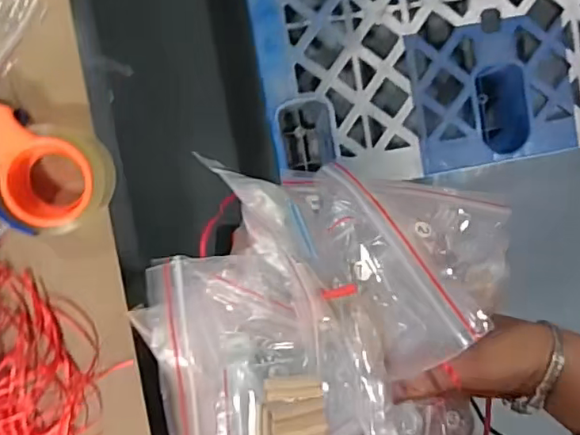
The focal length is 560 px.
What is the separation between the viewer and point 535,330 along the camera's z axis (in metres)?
0.347

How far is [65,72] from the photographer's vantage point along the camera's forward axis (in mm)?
564

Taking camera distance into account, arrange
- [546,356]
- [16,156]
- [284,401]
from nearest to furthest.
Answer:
1. [284,401]
2. [546,356]
3. [16,156]

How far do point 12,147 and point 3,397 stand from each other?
0.250m

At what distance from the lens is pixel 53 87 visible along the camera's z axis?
56.5cm

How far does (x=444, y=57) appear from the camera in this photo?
1167mm

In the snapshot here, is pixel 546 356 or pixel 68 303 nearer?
pixel 546 356

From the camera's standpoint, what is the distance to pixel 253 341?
0.945 ft

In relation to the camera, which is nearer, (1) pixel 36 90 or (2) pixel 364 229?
(2) pixel 364 229

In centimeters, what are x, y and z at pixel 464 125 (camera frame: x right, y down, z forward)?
(37.8, -19.9, 120.8)

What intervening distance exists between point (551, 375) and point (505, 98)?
1.009 meters

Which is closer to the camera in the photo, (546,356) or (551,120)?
(546,356)

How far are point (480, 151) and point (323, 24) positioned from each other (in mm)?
428

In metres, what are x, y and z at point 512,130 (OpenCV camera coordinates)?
(0.488, -0.192, 1.228)

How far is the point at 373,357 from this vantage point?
0.975 feet

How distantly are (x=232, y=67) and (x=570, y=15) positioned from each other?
73.8cm

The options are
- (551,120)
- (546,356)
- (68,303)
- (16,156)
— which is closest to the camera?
(546,356)

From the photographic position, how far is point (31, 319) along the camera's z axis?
0.593 meters

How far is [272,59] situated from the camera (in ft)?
3.699

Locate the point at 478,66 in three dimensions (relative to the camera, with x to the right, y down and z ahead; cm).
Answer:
(40.8, -32.7, 120.5)

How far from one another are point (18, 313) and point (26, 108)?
0.211 metres

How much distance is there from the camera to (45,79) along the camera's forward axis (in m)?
0.563

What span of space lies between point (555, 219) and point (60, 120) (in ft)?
3.838
